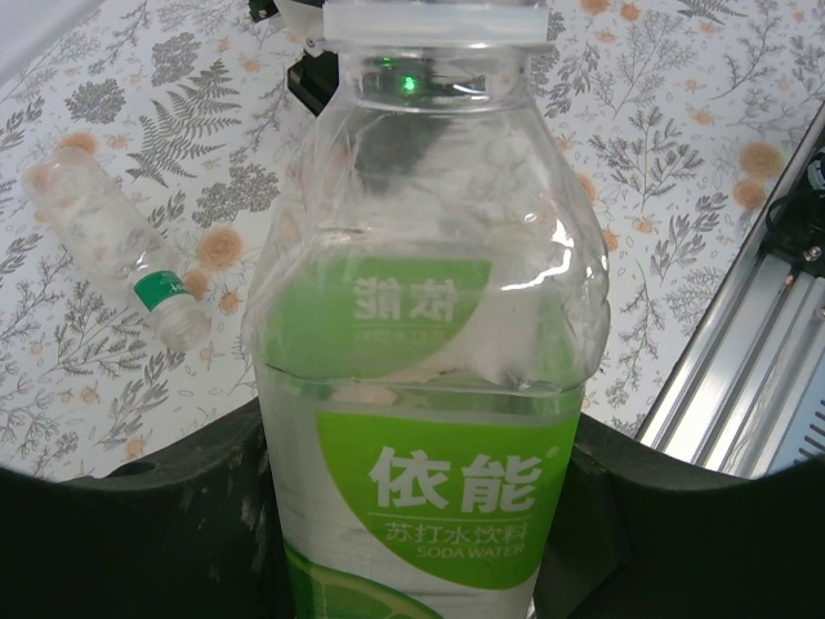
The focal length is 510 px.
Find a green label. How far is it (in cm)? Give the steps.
Position in the image: (161, 284)
Edge pixels: (139, 297), (180, 279)
Apparent size = √((180 − 139)² + (297 − 279)²) = 45 px
True size ≈ 3.3 cm
Depth = focal length × true size / apparent size = 510 × 3.3 / 45 = 37.4 cm
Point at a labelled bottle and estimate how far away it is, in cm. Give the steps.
Position in the image: (121, 252)
Edge pixels: (89, 277), (150, 224)
Apparent size = √((150 − 89)² + (277 − 224)²) = 81 px
True size ≈ 6.7 cm
Depth = focal length × true size / apparent size = 510 × 6.7 / 81 = 42.2 cm
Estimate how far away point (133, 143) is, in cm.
49.7
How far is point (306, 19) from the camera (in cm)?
32.2
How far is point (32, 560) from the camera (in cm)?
4.1
